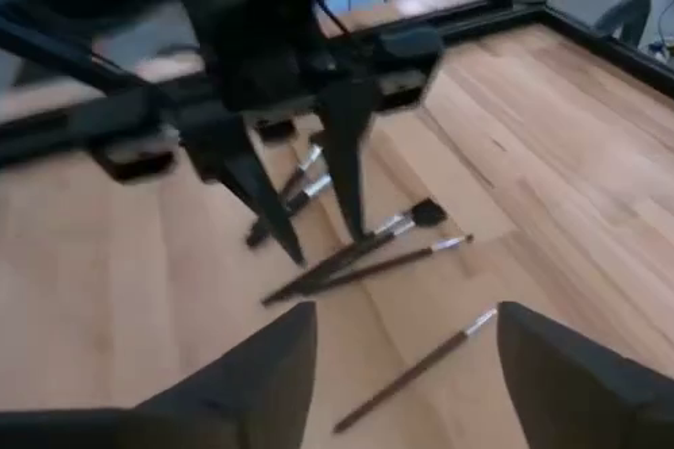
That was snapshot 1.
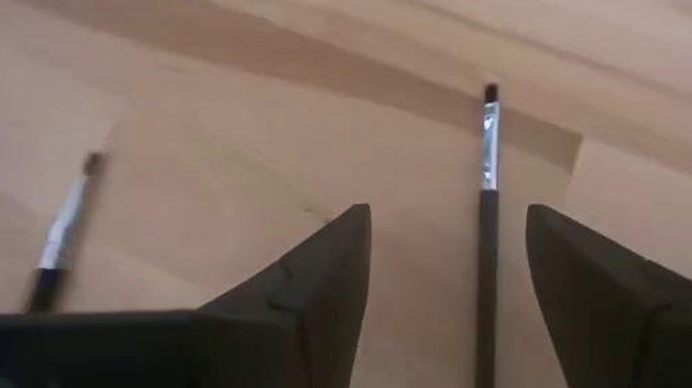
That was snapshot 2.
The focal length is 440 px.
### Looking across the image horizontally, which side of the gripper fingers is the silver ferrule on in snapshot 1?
right

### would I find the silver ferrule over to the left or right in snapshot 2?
right

